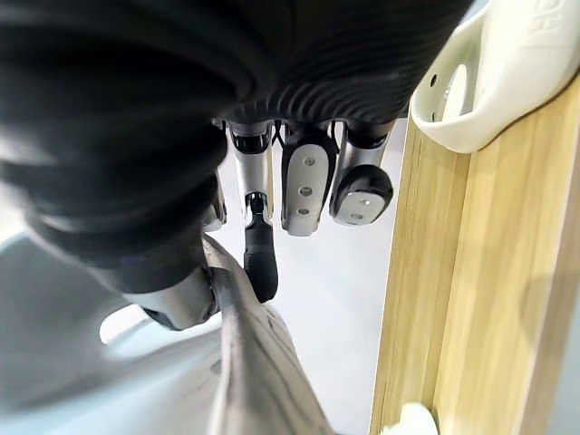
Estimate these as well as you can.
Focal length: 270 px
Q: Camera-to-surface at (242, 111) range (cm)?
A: 6.9
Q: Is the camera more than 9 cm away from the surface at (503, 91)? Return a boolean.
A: True
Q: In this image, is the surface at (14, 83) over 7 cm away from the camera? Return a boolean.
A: False
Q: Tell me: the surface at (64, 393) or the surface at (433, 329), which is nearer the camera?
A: surface at (64, 393)
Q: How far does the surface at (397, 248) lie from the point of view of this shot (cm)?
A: 37.2
